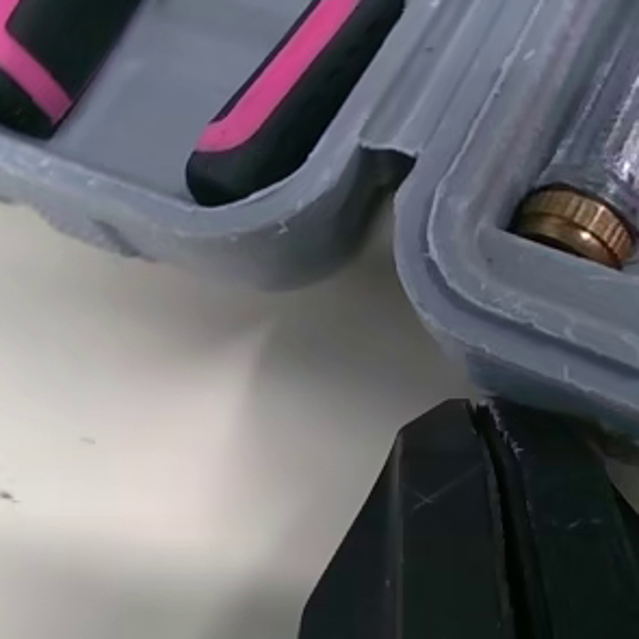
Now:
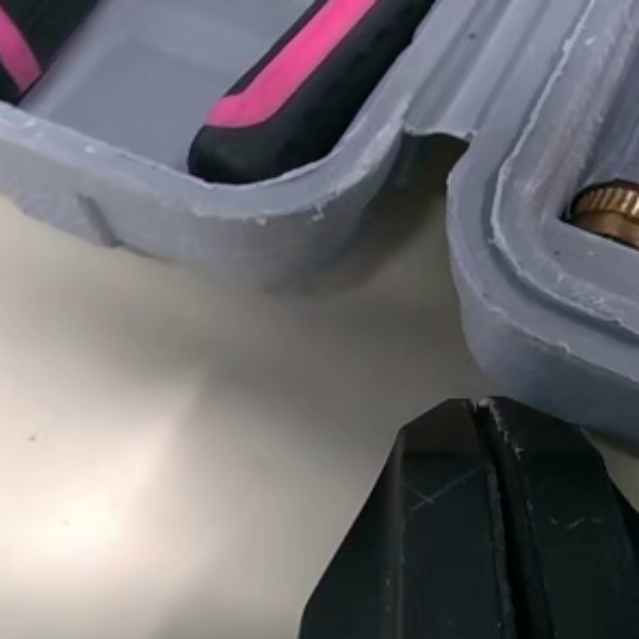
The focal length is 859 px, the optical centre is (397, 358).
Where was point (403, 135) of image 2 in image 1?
moved
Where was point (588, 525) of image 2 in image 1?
on the gripper
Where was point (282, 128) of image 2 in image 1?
moved
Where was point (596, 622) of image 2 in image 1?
on the gripper
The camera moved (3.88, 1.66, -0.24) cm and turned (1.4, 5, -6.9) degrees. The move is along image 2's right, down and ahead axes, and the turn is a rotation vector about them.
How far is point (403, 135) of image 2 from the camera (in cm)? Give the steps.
Same point in image 1: it moved, so can't triangulate
Depth ≈ 8.9 cm
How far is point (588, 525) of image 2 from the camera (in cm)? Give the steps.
Same point in image 1: it moves with the camera, so can't triangulate
Depth ≈ 6.6 cm
